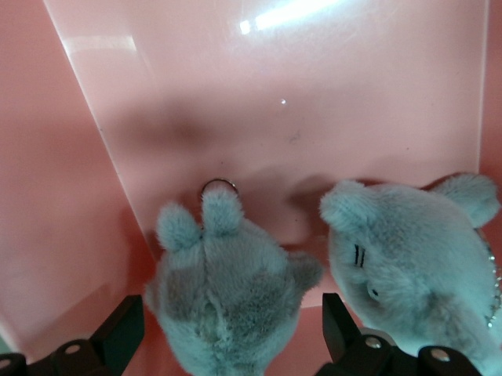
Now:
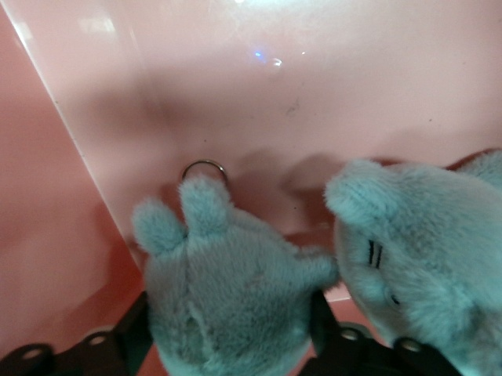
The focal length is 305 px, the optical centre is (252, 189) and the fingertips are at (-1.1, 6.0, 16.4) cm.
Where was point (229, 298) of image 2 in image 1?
[241, 287]
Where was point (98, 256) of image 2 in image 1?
[124, 254]
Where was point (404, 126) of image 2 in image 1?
[386, 153]
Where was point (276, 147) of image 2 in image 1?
[281, 169]
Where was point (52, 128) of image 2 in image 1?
[93, 146]
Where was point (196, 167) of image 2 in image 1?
[213, 183]
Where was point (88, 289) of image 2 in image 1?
[115, 281]
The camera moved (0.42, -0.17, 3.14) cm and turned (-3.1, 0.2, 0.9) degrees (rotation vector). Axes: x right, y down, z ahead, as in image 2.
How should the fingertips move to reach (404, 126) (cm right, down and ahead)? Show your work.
In image 1: (386, 153)
Lens distortion: small
With the camera's turn undone = (386, 153) rotated by (3.1, -0.2, -0.9) degrees = (385, 134)
Parallax in x = 385 - 404 = -19 px
Pixels from centre = 385 - 252 = 133 px
Depth = (focal length * move right - pixels from centre * move ahead) / parallax = (305 * 0.42 - 133 * 3.14) / (-19) = (128.1 - 417.62) / (-19) = -289.52 / (-19) = 15.2 cm
Right of the camera = (x - centre x) * depth / focal length = (404 - 252) * 15.2 / 305 = 7.6 cm
Down from the camera = (y - centre y) * depth / focal length = (126 - 189) * 15.2 / 305 = -3.1 cm
Offset = (right, down, depth) - fingertips = (7.6, -3.1, 15.2) - (-1.1, 6.0, 16.4) = (8.7, -9.1, -1.2) cm
Between the fingers? no
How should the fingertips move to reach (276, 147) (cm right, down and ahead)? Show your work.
In image 1: (281, 169)
Lens distortion: small
With the camera's turn undone = (281, 169) rotated by (3.1, -0.2, -0.9) degrees = (280, 152)
Parallax in y = 152 - 147 = 5 px, too small to triangulate
Depth by eye: about 15.3 cm
Right of the camera = (x - centre x) * depth / focal length = (276 - 252) * 15.3 / 305 = 1.2 cm
Down from the camera = (y - centre y) * depth / focal length = (147 - 189) * 15.3 / 305 = -2.1 cm
Offset = (right, down, depth) - fingertips = (1.2, -2.1, 15.3) - (-1.1, 6.0, 16.4) = (2.3, -8.1, -1.1) cm
Between the fingers? no
